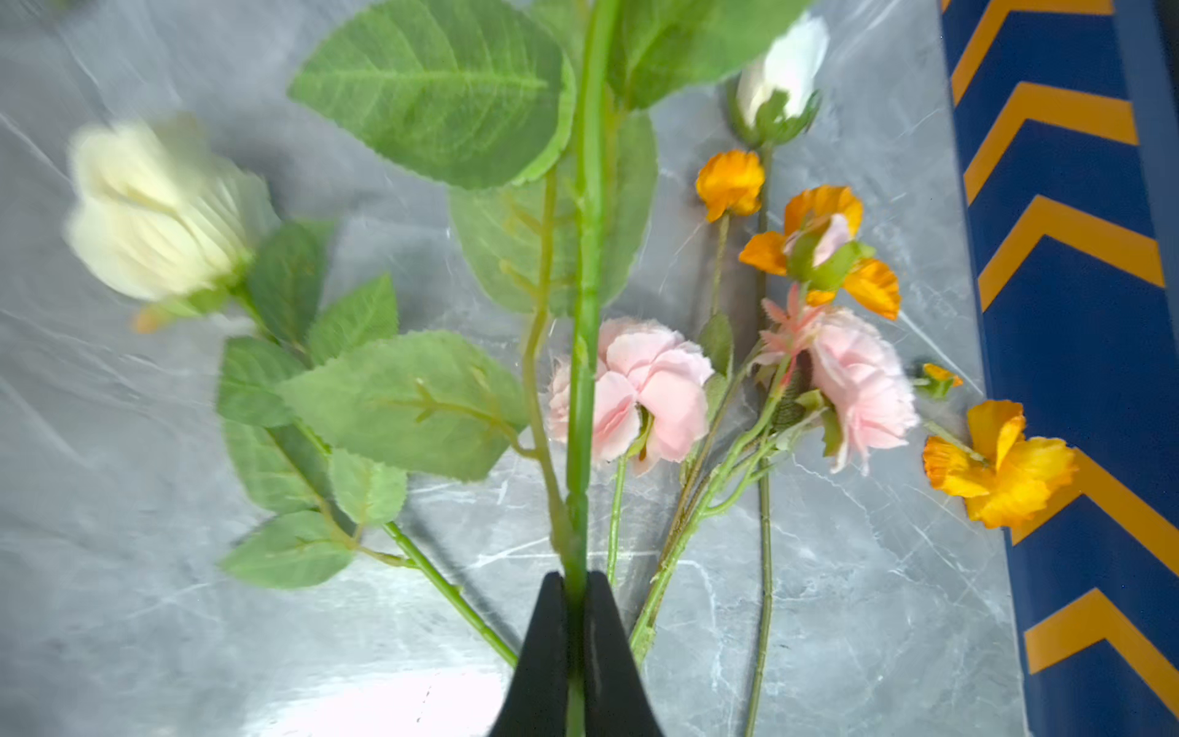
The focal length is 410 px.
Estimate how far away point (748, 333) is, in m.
0.24
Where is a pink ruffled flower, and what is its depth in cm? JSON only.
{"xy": [861, 379], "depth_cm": 17.5}
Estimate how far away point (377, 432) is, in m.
0.09
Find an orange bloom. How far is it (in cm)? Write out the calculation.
Location: (731, 180)
Opposite edges: (697, 191), (764, 178)
Size in pixels = √((764 - 697)² + (191 - 178)²) = 68 px
Physical size ≈ 3.5 cm
Depth = focal length × physical size / size in pixels = 410 × 3.5 / 68 = 21.1 cm
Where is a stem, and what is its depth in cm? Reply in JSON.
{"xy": [448, 589], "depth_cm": 18.9}
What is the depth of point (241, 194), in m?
0.17
